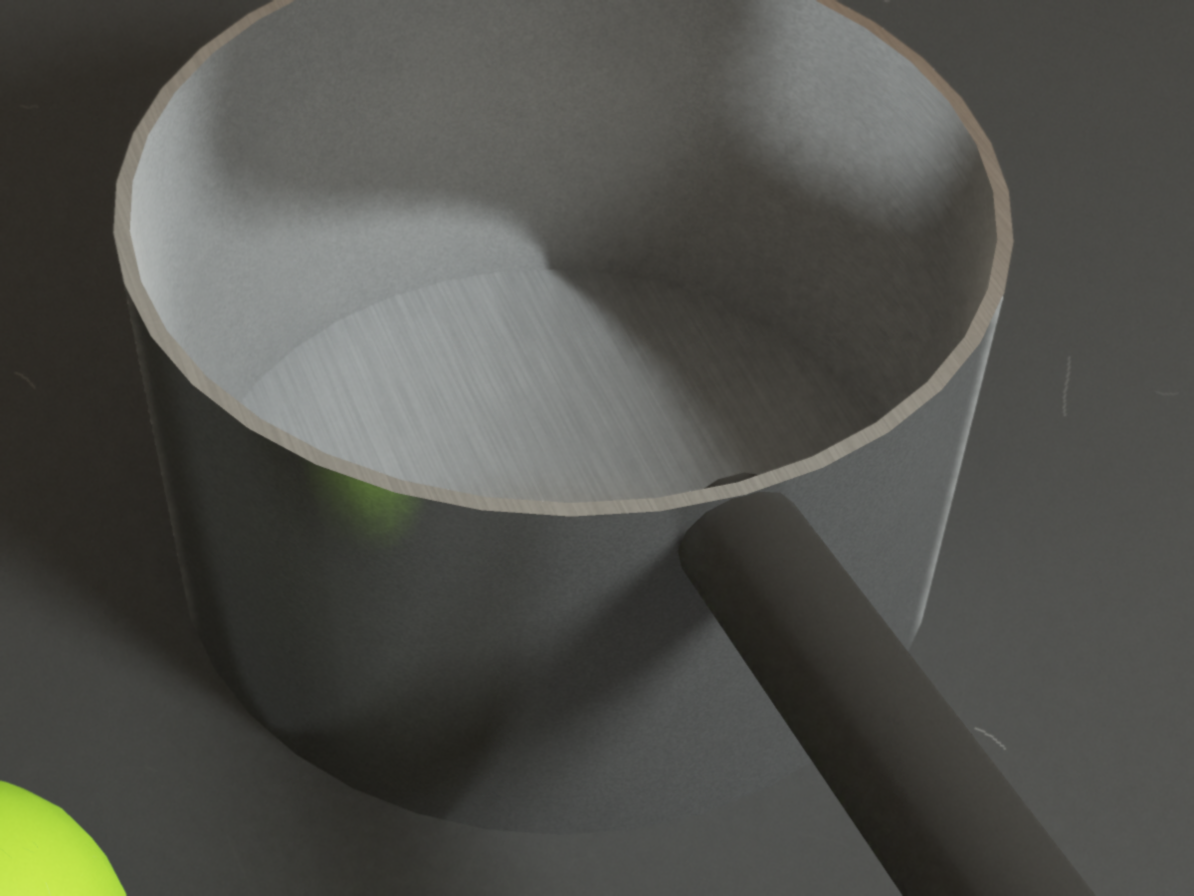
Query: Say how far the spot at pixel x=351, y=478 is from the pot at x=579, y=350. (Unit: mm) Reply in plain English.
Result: About 162mm.
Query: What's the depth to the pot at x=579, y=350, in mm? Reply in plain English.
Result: Roughly 531mm from the viewpoint.
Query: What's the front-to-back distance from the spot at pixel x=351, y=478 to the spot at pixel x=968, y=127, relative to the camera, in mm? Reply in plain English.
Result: Around 71mm, I think.
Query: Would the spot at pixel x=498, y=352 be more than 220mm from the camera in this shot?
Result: Yes
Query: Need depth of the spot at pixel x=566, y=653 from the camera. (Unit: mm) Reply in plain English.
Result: The spot at pixel x=566, y=653 sits about 399mm away.
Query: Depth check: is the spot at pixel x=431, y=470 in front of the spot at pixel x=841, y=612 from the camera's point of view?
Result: No
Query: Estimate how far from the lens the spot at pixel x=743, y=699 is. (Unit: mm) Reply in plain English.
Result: The depth is 422mm.
